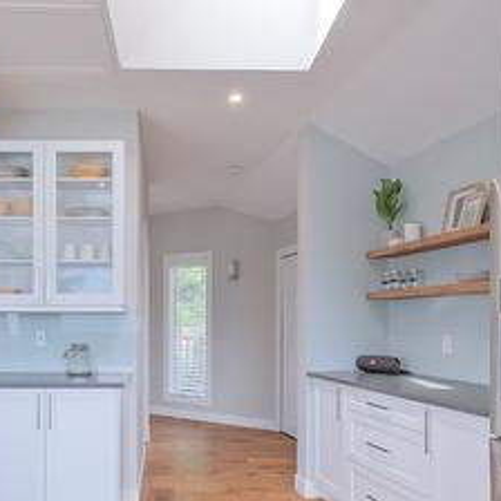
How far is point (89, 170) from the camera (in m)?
3.377
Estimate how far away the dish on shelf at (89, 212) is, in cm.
342.8
